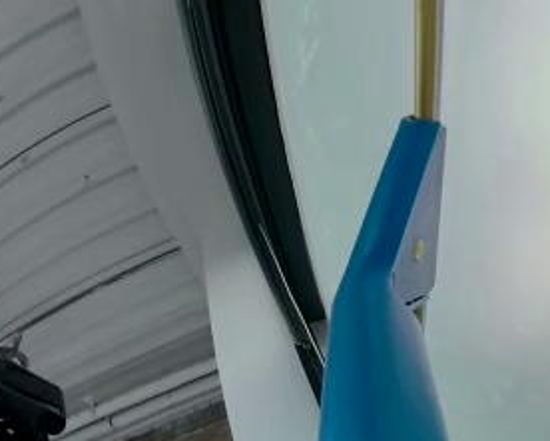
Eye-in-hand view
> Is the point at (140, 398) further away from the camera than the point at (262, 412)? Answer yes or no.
yes
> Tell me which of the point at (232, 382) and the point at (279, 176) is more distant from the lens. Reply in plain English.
Looking at the point at (232, 382) and the point at (279, 176), the one further back is the point at (232, 382).
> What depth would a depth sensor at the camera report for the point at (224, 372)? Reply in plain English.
The point at (224, 372) appears at a camera distance of 850 mm.
